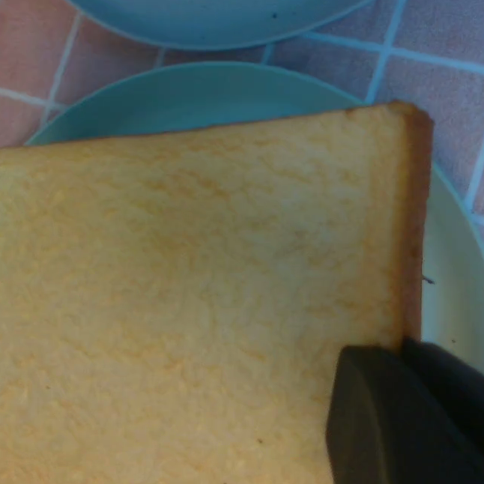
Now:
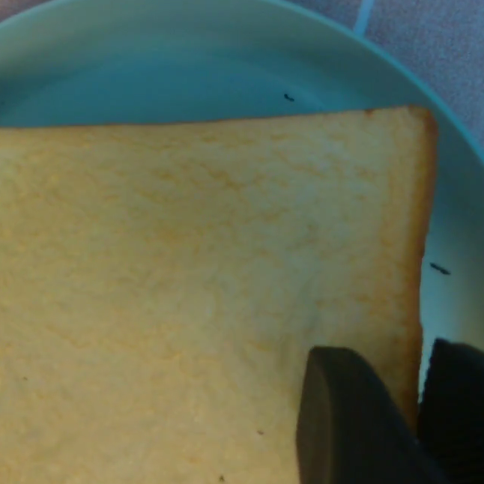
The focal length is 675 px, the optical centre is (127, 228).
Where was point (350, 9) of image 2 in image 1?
[363, 84]
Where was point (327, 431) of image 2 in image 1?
on the gripper
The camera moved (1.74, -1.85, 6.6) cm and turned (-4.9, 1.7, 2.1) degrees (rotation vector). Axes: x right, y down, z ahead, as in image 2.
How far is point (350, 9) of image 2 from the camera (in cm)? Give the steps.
Match in image 1: (363, 84)
Lens distortion: small
Corrected for the turn = (363, 84) rotated by (4.9, -1.7, -2.1) degrees = (339, 16)
Disparity in x = 339 − 350 = -11 px
Pixels from centre = 339 − 127 = 212 px
Depth = (focal length × move right − pixels from centre × move ahead) ÷ disparity = (675 × 1.74 − 212 × 6.6) ÷ (-11) = (1174.5 − 1399.2) ÷ (-11) = -224.7 ÷ (-11) = 20.4 cm
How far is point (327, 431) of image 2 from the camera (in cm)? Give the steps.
Match in image 1: it moves with the camera, so can't triangulate
Estimated depth ≈ 9.0 cm
